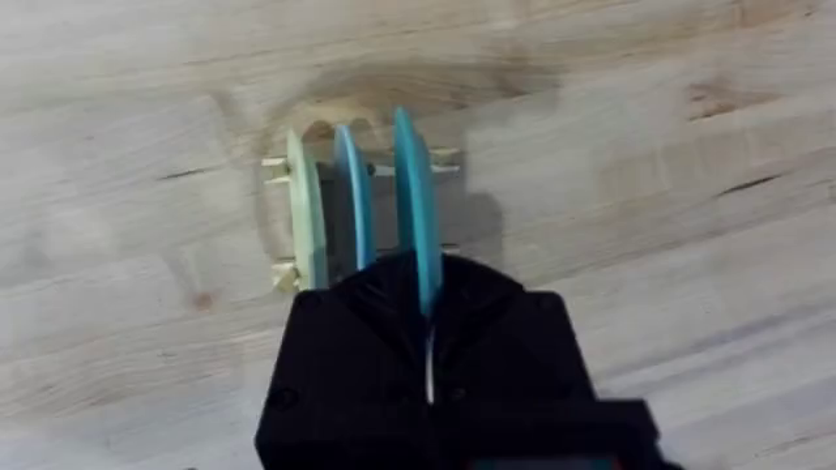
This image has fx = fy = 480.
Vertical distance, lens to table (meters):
0.328
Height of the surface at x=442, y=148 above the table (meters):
0.000
